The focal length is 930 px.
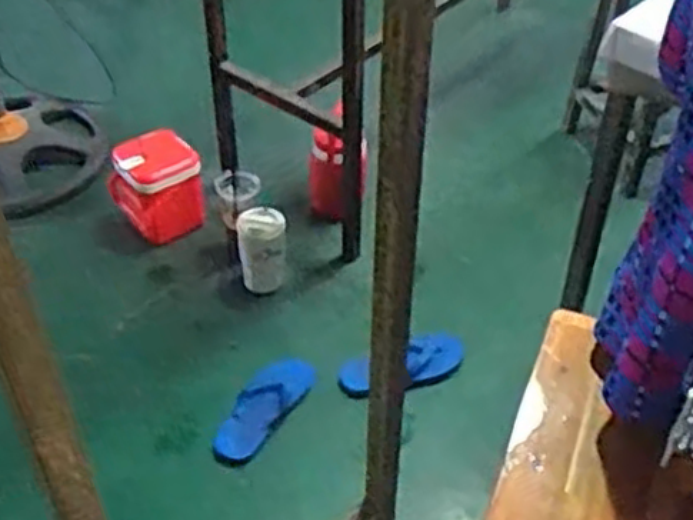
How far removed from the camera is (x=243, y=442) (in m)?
1.62

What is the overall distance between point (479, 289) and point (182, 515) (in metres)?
1.01

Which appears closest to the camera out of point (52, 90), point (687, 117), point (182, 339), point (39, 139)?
point (687, 117)

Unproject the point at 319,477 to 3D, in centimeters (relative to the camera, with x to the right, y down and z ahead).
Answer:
(-4.6, 36.8, 156.4)

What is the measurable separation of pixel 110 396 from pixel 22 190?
678 millimetres

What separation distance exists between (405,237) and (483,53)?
2022 millimetres

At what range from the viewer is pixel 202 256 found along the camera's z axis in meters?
1.99

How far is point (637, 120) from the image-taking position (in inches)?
49.59

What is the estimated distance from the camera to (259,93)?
1867 mm

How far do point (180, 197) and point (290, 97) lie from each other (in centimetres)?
32.6

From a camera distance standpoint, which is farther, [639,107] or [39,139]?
[39,139]

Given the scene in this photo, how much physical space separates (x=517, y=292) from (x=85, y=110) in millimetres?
1202

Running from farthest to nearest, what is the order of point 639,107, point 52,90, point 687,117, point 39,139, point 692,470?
point 52,90 > point 39,139 > point 639,107 > point 692,470 > point 687,117

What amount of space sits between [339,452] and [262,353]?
0.898ft

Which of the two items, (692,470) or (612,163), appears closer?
(692,470)

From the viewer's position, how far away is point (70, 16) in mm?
2358

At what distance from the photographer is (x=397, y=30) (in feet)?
2.38

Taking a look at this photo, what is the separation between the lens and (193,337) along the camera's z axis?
183.1cm

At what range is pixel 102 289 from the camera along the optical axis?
74.85 inches

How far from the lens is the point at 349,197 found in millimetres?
1981

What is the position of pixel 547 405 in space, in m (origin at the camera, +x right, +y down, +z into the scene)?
(0.204, 0.147, 0.939)

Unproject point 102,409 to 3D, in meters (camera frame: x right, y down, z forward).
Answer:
(-0.451, 0.275, 1.704)

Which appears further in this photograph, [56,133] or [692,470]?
[56,133]
